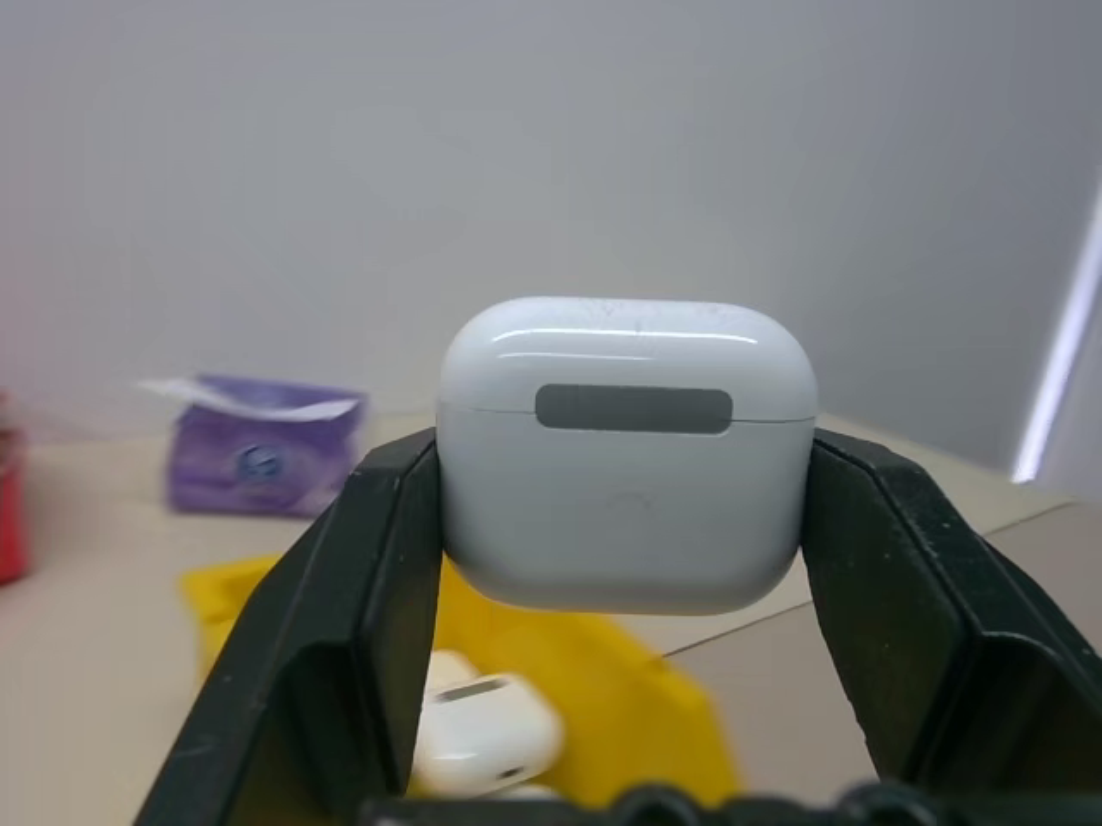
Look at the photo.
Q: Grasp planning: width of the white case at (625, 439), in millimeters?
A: 47 mm
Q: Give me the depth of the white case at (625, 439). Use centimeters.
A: 8.5 cm
